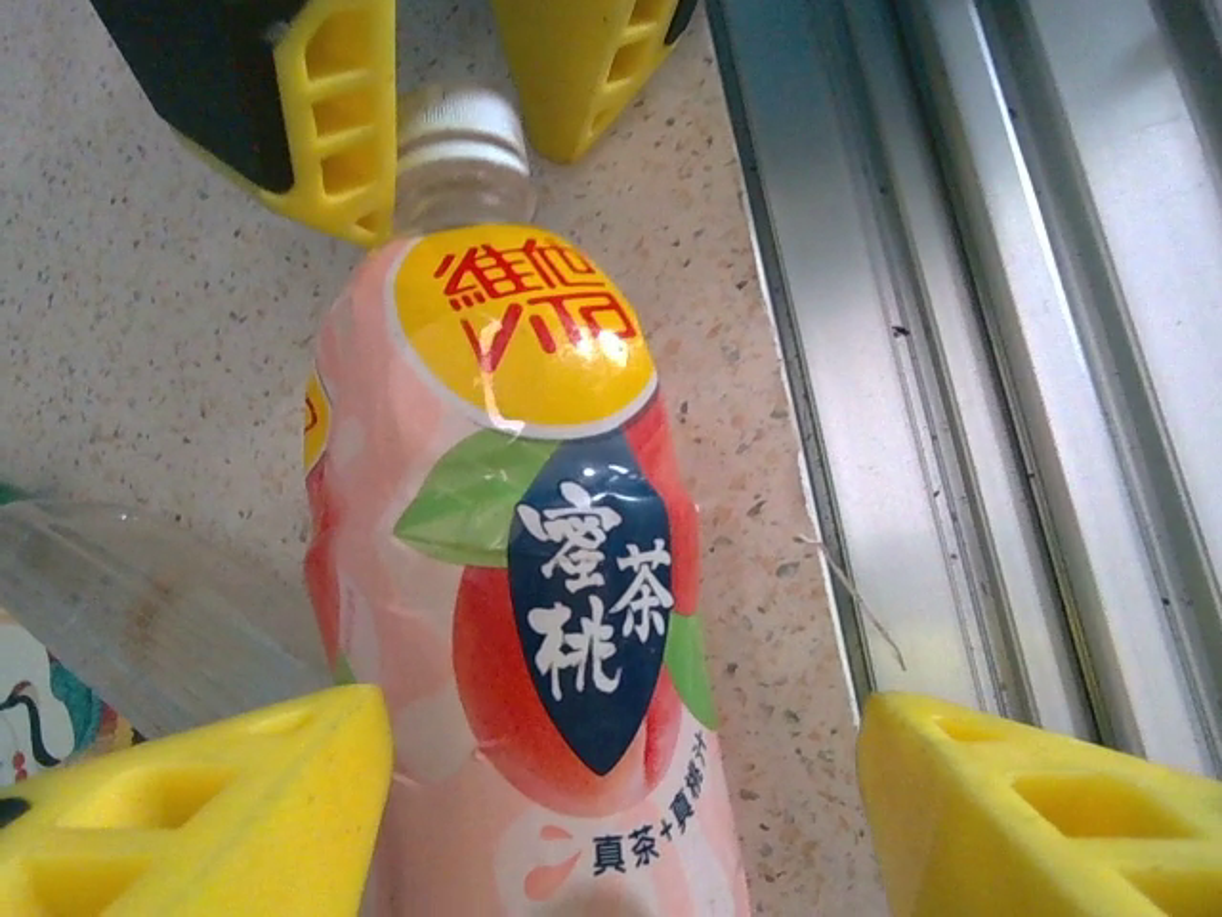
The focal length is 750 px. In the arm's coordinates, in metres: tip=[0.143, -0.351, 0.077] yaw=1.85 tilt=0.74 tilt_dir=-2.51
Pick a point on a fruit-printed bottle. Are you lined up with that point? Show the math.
Fruit-printed bottle: at (503, 562)
Going straight down, the gripper lands at: (627, 727)
Error right in the image ≈ -0.013 m
Error up in the image ≈ 0.020 m
Image right, in the arm's axes = (cos(yaw), sin(yaw)) = (cos(1.85), sin(1.85)) = (-0.276, 0.961)
Image up, in the arm's axes = (-sin(yaw), cos(yaw)) = (-0.961, -0.276)
Move = error right × image right + error up × image up = -0.013 × (-0.276, 0.961) + 0.020 × (-0.961, -0.276) = (-0.016, -0.018) m
Goal = tip + move = (0.143, -0.351) + (-0.016, -0.018) = (0.127, -0.369) m
Length of the move = √((-0.016)² + (-0.018)²) = 0.024 m
Lined up (within 0.02 m)? 0.024 ≥ 0.02, so no
